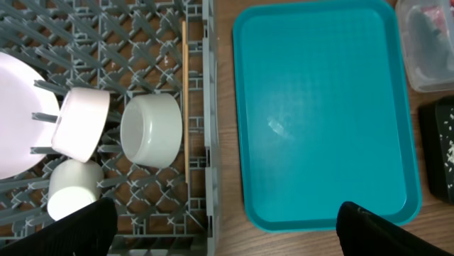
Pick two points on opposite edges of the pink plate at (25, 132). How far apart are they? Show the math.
Actual span ~ 15.9 cm
Opposite edges: (29, 66), (29, 168)
Span in pixels = 168 - 66 = 102 px
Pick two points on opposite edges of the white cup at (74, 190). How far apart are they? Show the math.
Actual span ~ 6.8 cm
Opposite edges: (49, 188), (99, 193)
Span in pixels = sqrt((99 - 49)**2 + (193 - 188)**2) = 50 px
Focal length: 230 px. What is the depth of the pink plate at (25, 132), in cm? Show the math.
Distance = focal length * actual span / span in pixels = 230 * 15.9 / 102 = 35.9 cm
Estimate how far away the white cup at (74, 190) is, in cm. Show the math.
Distance = focal length * actual span / span in pixels = 230 * 6.8 / 50 = 31.3 cm
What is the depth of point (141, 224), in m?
0.40
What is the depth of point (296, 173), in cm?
41.4
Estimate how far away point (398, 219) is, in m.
0.39
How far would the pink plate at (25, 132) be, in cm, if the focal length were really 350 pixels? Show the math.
Distance = focal length * actual span / span in pixels = 350 * 15.9 / 102 = 54.6 cm
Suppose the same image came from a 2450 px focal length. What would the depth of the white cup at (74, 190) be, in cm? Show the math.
Distance = focal length * actual span / span in pixels = 2450 * 6.8 / 50 = 333.2 cm
